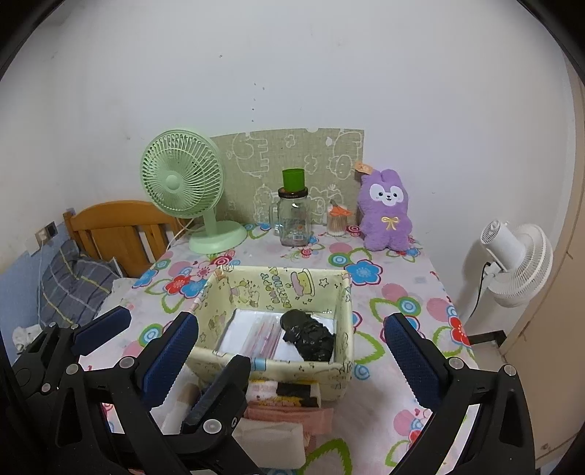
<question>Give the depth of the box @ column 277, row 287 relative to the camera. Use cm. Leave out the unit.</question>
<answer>33.1</answer>
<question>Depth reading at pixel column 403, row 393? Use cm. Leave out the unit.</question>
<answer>22.6</answer>
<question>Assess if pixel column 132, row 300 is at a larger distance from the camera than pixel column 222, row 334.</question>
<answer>Yes.</answer>
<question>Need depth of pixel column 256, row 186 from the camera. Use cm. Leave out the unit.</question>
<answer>64.8</answer>
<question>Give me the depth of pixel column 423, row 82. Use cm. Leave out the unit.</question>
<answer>40.4</answer>
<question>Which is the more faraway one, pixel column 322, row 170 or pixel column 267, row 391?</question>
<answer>pixel column 322, row 170</answer>
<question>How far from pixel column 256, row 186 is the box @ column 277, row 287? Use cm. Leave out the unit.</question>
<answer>41.1</answer>
